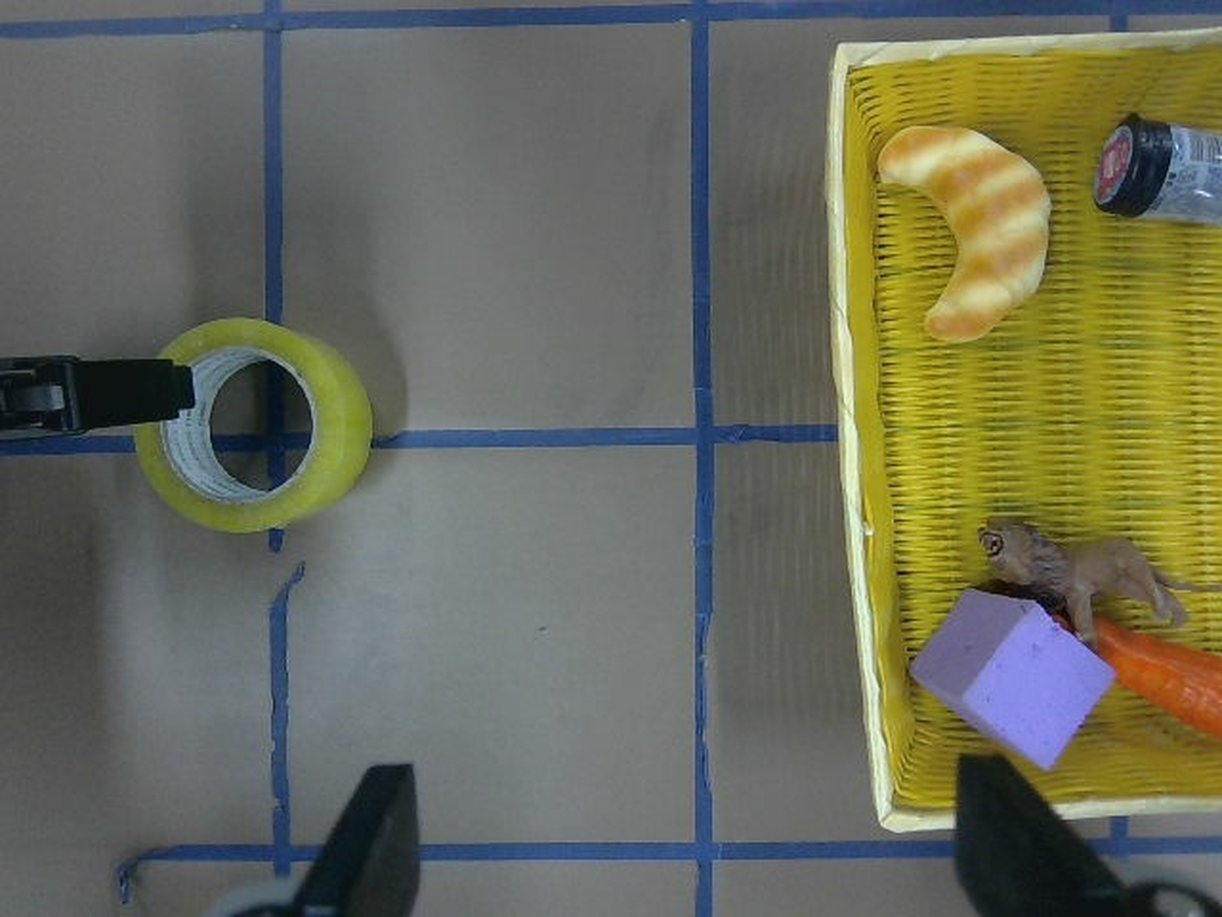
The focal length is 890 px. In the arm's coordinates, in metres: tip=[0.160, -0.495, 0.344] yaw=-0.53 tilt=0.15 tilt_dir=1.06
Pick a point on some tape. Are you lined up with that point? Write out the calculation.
Tape: at (176, 453)
Going straight down, the gripper lands at: (645, 590)
Gap right in the image ≈ -0.243 m
Gap up in the image ≈ 0.080 m
Image right, in the arm's axes = (cos(yaw), sin(yaw)) = (cos(-0.53), sin(-0.53)) = (0.863, -0.506)
Image up, in the arm's axes = (-sin(yaw), cos(yaw)) = (0.506, 0.863)
Move = gap right · image right + gap up · image up = -0.243 · (0.863, -0.506) + 0.080 · (0.506, 0.863) = (-0.169, 0.192) m
Goal = tip + move = (0.160, -0.495) + (-0.169, 0.192) = (-0.009, -0.303) m
Distance to move = √((-0.169)² + 0.192²) = 0.256 m
Lined up (within 0.02 m)? 0.256 ≥ 0.02, so no
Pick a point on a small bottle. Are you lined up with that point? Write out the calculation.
Small bottle: at (1159, 170)
Going straight down, the gripper lands at: (645, 590)
Gap right in the image ≈ 0.260 m
Gap up in the image ≈ 0.209 m
Image right, in the arm's axes = (cos(yaw), sin(yaw)) = (cos(-0.53), sin(-0.53)) = (0.863, -0.506)
Image up, in the arm's axes = (-sin(yaw), cos(yaw)) = (0.506, 0.863)
Move = gap right · image right + gap up · image up = 0.260 · (0.863, -0.506) + 0.209 · (0.506, 0.863) = (0.330, 0.049) m
Goal = tip + move = (0.160, -0.495) + (0.330, 0.049) = (0.490, -0.446) m
Distance to move = √(0.330² + 0.049²) = 0.334 m
Lined up (within 0.02 m)? 0.334 ≥ 0.02, so no
